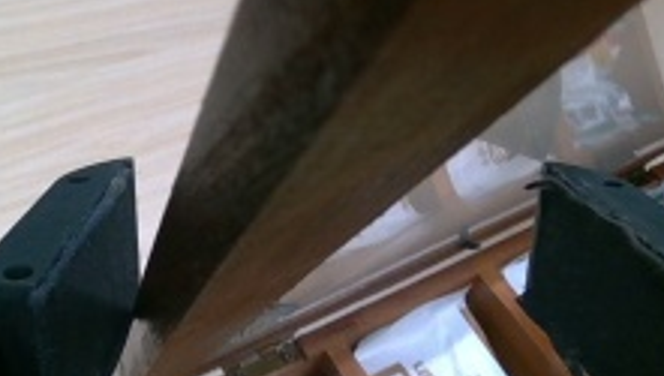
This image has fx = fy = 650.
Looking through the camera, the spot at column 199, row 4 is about 39.9 cm away.
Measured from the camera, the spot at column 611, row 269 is 7.2 cm away.
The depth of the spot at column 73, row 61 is 34.5 cm.
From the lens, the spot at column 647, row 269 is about 6.7 cm away.
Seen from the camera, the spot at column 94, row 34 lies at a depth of 36.4 cm.
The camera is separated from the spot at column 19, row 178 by 28.7 cm.
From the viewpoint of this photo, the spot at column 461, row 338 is 23.0 cm away.
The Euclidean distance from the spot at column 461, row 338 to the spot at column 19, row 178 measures 20.3 cm.
